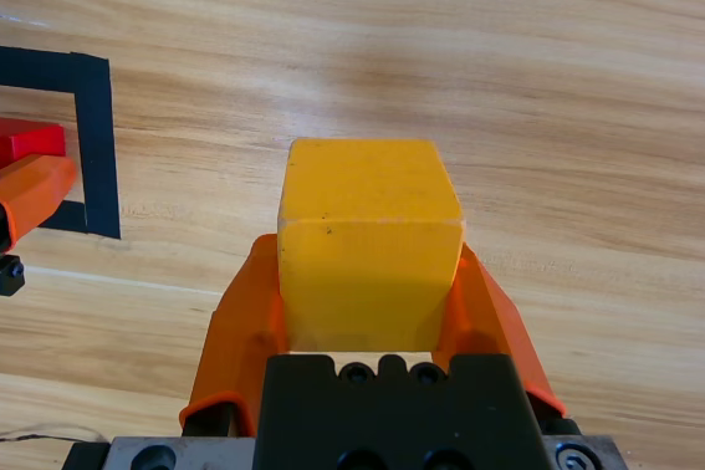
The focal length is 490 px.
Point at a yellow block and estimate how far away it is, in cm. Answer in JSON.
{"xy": [371, 223], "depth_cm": 10.2}
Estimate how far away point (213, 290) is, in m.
0.296
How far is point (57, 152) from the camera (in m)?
0.256
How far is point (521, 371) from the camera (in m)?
0.090
